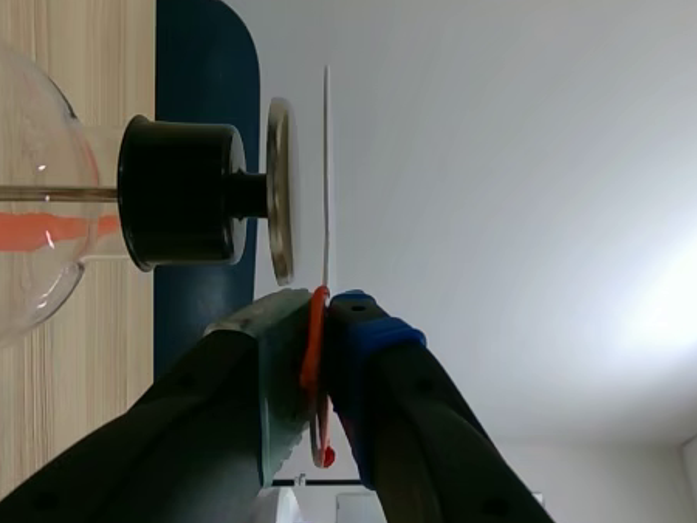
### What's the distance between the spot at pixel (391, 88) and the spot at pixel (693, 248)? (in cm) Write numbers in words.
Ninety centimetres

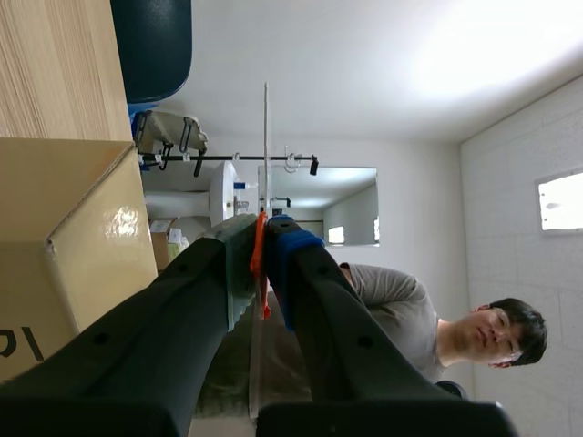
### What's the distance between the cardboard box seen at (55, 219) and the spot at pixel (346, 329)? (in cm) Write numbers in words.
Twelve centimetres

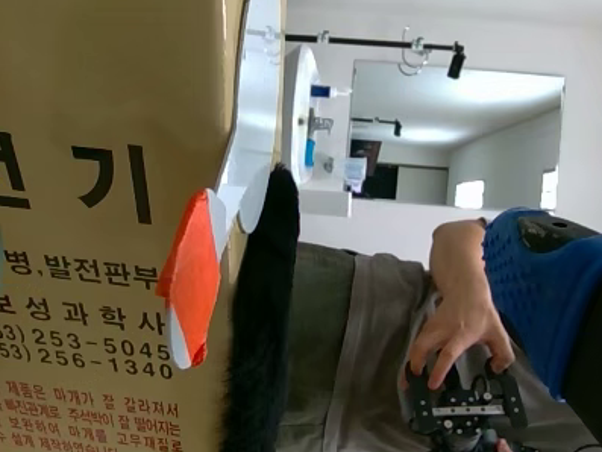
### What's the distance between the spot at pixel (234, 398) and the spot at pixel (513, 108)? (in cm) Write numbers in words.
Two hundred eighty-six centimetres

